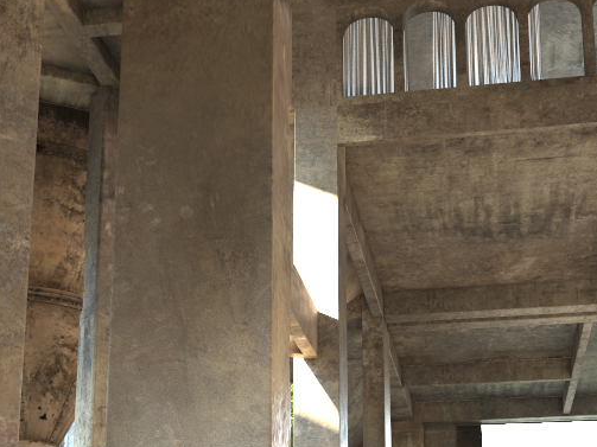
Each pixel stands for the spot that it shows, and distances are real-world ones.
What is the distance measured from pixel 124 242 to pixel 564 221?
12.9 meters

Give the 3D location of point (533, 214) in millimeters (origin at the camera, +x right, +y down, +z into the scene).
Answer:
(4068, -160, 18366)

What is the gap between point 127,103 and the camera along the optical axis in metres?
7.60

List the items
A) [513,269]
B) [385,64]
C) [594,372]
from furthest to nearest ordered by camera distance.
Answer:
[594,372]
[513,269]
[385,64]

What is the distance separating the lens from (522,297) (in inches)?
835

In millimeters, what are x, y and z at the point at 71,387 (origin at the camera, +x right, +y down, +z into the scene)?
(-2105, 1502, 9660)

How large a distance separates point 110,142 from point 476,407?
74.0ft

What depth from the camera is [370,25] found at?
52.9 feet

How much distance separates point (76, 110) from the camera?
9454 mm

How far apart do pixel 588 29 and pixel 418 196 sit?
4034 millimetres

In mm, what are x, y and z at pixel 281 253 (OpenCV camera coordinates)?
(-113, 205, 7242)

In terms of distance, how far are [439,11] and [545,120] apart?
2.42 metres

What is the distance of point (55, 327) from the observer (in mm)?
9479

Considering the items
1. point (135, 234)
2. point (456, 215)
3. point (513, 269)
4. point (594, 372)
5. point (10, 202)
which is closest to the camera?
point (10, 202)

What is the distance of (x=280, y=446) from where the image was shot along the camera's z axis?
263 inches

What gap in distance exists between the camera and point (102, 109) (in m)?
8.96

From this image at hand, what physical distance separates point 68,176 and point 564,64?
587 inches

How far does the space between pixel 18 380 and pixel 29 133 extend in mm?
1616

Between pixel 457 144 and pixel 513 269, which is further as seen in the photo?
pixel 513 269

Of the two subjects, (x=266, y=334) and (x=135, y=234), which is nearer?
(x=266, y=334)

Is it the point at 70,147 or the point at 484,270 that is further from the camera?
the point at 484,270

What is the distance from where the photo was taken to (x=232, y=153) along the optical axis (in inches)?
287

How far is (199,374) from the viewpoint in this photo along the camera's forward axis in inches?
263
